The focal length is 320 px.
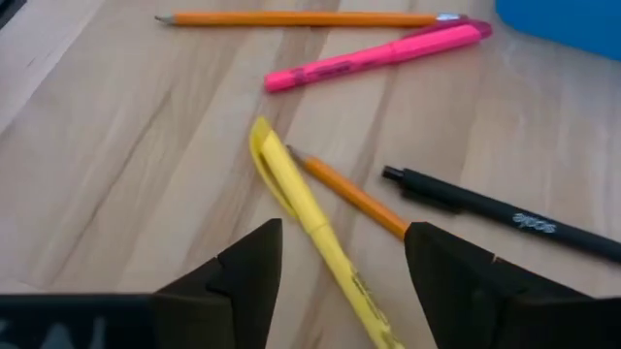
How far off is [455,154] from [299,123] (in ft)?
0.275

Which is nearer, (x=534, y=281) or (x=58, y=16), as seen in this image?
(x=534, y=281)

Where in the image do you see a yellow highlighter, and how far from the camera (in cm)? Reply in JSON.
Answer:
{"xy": [310, 218], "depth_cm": 14.4}

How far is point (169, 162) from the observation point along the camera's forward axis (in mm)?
159

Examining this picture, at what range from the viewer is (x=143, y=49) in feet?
0.598

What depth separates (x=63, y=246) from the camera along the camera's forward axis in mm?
143

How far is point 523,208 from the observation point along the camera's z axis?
15.5cm

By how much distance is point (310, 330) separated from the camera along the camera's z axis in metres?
0.134

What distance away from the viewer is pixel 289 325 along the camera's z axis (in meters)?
0.134

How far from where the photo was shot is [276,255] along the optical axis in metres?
0.093

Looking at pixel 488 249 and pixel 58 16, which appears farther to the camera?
pixel 58 16

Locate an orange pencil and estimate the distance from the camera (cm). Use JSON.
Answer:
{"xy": [354, 198], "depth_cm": 15.1}

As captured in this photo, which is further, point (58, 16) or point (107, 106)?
point (58, 16)

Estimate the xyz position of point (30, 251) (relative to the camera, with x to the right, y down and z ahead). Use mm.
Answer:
(-128, 34, 142)

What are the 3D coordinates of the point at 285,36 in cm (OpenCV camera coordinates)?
(-1.6, -8.4, 18.9)

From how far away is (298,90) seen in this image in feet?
0.576

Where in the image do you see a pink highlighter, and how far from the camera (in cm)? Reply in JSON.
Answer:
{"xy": [377, 56], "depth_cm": 17.8}

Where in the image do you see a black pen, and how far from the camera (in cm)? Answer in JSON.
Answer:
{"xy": [495, 215], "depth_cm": 15.0}

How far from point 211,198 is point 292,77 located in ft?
0.254

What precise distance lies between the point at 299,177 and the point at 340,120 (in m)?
0.042

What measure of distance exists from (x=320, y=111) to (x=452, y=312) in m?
0.121
